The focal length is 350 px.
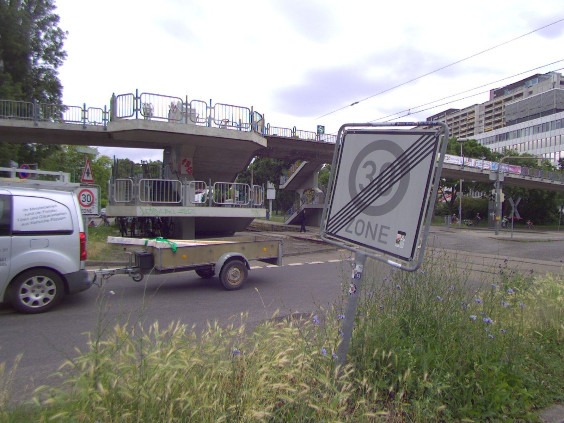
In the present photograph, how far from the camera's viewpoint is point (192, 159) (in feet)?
52.4

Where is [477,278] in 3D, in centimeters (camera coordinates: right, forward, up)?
(437, 772, -144)

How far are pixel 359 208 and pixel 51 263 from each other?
4.60m

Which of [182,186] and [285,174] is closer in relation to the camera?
[182,186]

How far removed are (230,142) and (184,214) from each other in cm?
345

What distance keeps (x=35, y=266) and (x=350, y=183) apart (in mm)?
4632

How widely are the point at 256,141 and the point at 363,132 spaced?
11863 millimetres

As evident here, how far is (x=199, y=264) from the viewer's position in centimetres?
658

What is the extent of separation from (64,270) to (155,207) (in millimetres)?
7369

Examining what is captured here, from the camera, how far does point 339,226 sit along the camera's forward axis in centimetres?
262

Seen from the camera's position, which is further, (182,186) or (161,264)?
(182,186)

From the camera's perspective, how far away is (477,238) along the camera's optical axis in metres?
18.3

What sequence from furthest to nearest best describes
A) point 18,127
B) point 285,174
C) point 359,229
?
point 285,174
point 18,127
point 359,229

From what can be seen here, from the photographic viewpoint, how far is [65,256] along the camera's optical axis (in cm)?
503

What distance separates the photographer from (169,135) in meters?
13.2

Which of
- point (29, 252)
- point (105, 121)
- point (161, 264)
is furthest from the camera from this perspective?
point (105, 121)

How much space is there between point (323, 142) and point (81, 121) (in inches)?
576

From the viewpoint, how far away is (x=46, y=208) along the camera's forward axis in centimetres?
499

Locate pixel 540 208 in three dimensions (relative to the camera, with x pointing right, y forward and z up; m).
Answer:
(42.37, 56.74, 0.46)

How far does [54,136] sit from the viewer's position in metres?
19.4

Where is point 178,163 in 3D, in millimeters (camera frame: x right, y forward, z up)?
(-4481, 15120, 2028)

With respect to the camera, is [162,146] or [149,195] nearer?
[149,195]

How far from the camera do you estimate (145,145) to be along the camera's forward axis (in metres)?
22.3
